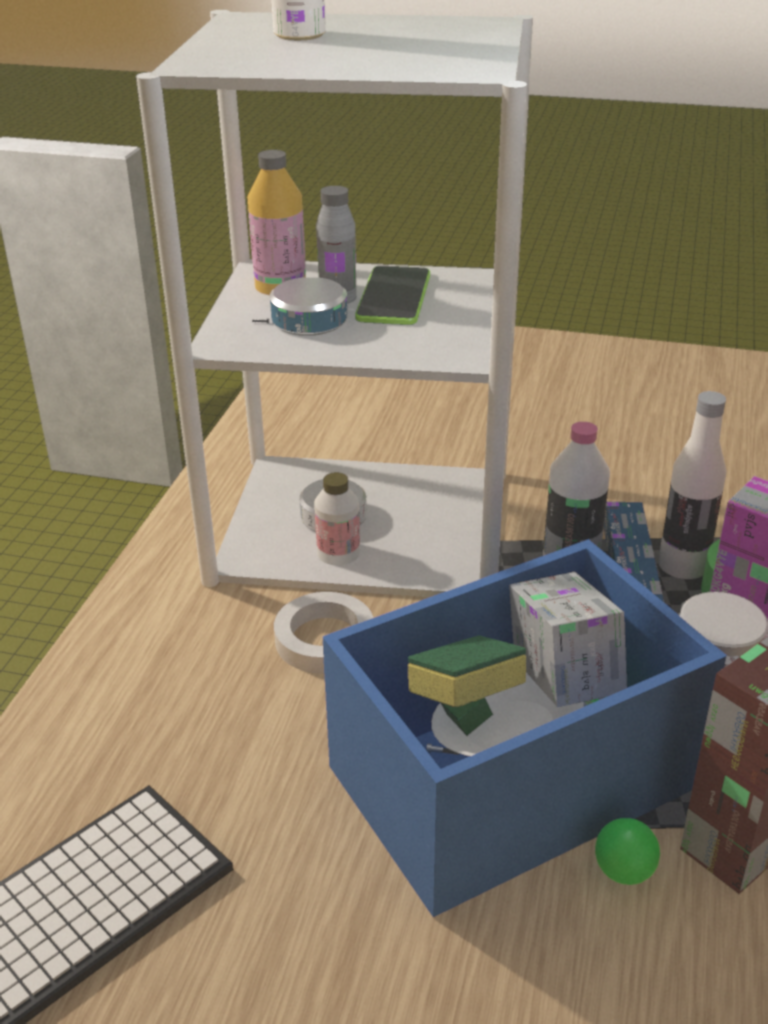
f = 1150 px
Prompt: Give the depth of the can located at <308, 306> relative to the camera. I need it in centimeters. A rough figure will do. Format: JSON
Response: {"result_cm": 124}

Prompt: Based on this photo, what's the distance between the can located at <308, 306> and the box located at <569, 638> in centimeters? A rough figure will do. Format: JSON
Response: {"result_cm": 47}

Prompt: From where the camera is, is the bottle located at <577, 492> the more distant one compared to the box located at <569, 638>? Format: JSON
Response: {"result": true}

Prompt: Note to self: check how much farther the surface at <92, 454> is from the camera than the surface at <294, 1>. I need it in centimeters. A rough figure will do. Format: JSON
Response: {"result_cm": 153}

Prompt: depth from camera for the surface at <640, 791>
I need it in centimeters. A rough figure will do. Format: JSON
Response: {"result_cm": 107}

